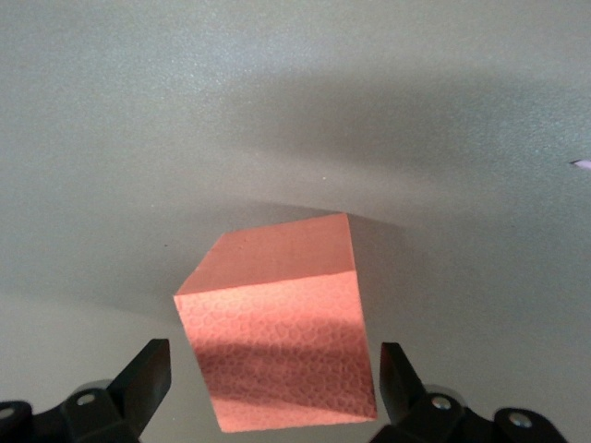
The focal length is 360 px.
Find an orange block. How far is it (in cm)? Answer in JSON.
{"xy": [270, 304], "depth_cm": 11.3}
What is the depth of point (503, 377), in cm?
18.7
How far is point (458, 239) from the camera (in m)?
0.17
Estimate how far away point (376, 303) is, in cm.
17.9
